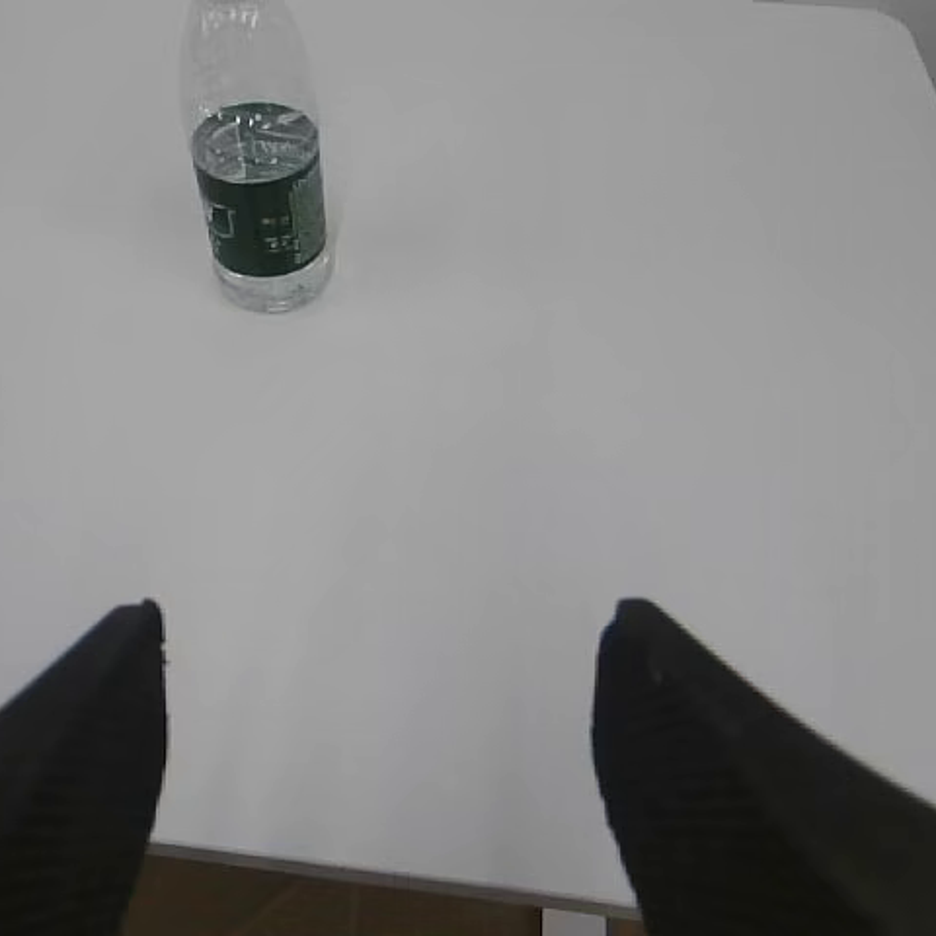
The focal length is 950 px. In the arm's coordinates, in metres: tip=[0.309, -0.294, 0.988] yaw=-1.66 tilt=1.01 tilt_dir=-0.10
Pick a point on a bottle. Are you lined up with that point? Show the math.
Bottle: at (258, 160)
Spot straight below the gripper: (347, 893)
Gap right in the image ≈ -0.039 m
Gap up in the image ≈ 0.267 m
Image right, in the arm's axes = (cos(yaw), sin(yaw)) = (cos(-1.66), sin(-1.66)) = (-0.089, -0.996)
Image up, in the arm's axes = (-sin(yaw), cos(yaw)) = (0.996, -0.089)
Move = gap right * image right + gap up * image up = -0.039 * (-0.089, -0.996) + 0.267 * (0.996, -0.089) = (0.269, 0.015) m
Target = tip + move = (0.309, -0.294) + (0.269, 0.015) = (0.578, -0.279) m
Length of the move = sqrt(0.269^2 + 0.015^2) = 0.269 m
Lined up (within 0.02 m)? 0.269 >= 0.02, so no
